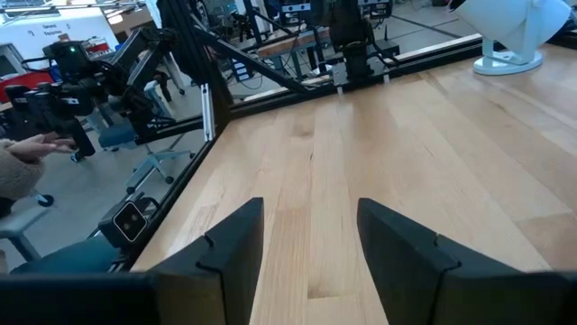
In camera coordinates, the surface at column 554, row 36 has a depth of 566mm.
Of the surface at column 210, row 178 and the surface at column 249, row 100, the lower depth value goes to the surface at column 210, row 178.
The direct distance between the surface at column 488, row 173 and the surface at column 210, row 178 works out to 410mm.
